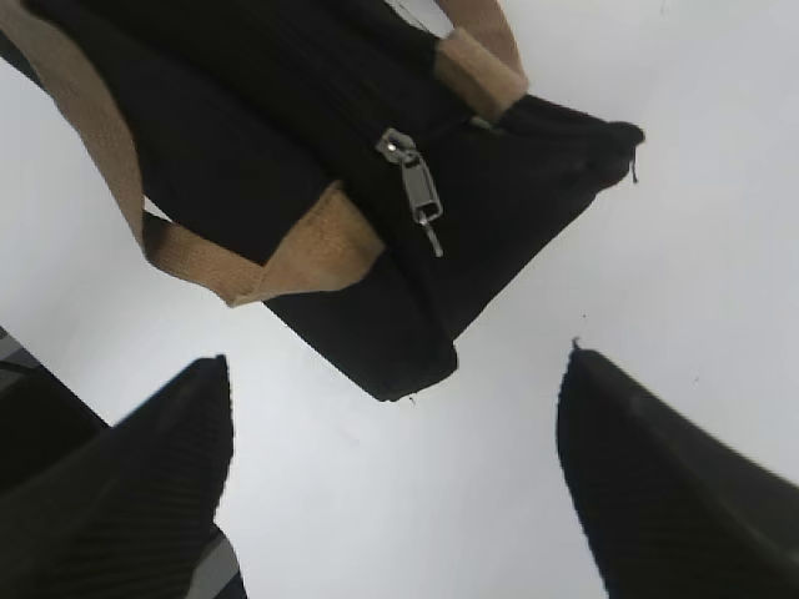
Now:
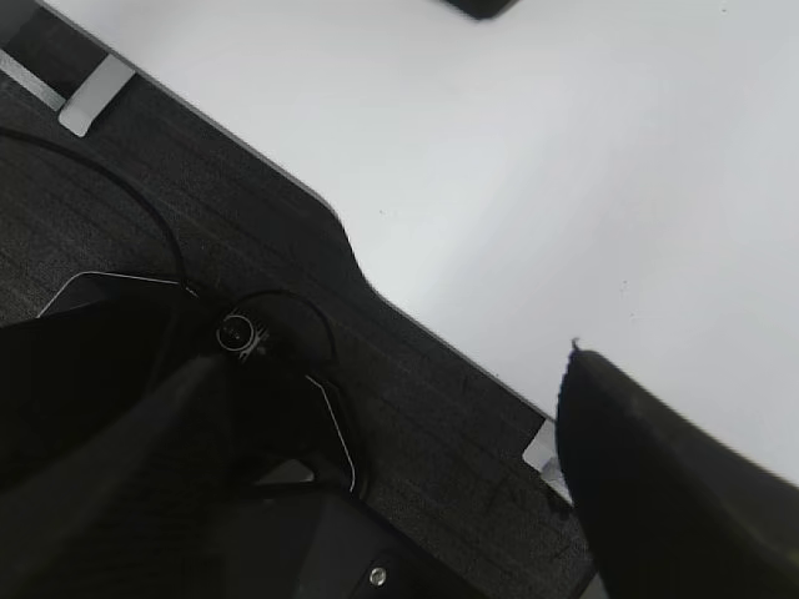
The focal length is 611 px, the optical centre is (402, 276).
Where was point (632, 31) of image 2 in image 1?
[508, 407]
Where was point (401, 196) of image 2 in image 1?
[283, 532]
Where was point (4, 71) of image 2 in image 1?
out of view
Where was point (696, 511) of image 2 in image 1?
on the gripper
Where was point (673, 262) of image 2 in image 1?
out of view
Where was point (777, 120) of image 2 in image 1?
hidden
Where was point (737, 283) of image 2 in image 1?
out of view
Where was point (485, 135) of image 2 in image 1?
[363, 487]
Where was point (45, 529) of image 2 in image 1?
on the gripper
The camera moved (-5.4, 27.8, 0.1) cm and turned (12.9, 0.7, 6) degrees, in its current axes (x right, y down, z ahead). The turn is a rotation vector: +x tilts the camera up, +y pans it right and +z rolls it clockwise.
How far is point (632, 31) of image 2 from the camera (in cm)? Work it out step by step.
In image 1: (508, 407)
Lens distortion: small
Corrected for the turn = (508, 407) rotated by (-12.9, -0.7, -6) degrees = (530, 547)
Parallax in y = 547 - 31 = 516 px
Pixels from centre = 547 - 276 = 271 px
Depth = (focal length * move down - pixels from centre * move ahead) / parallax = (611 * 27.8 - 271 * 0.1) / 516 = (16985.8 - 27.1) / 516 = 16958.7 / 516 = 32.9 cm
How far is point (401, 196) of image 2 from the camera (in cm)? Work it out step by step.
In image 1: (283, 532)
Lens distortion: small
Corrected for the turn = (283, 532) rotated by (-12.9, -0.7, -6) degrees = (297, 729)
Parallax in y = 729 - 196 = 533 px
Pixels from centre = 729 - 276 = 453 px
Depth = (focal length * move down - pixels from centre * move ahead) / parallax = (611 * 27.8 - 453 * 0.1) / 533 = (16985.8 - 45.3) / 533 = 16940.5 / 533 = 31.8 cm
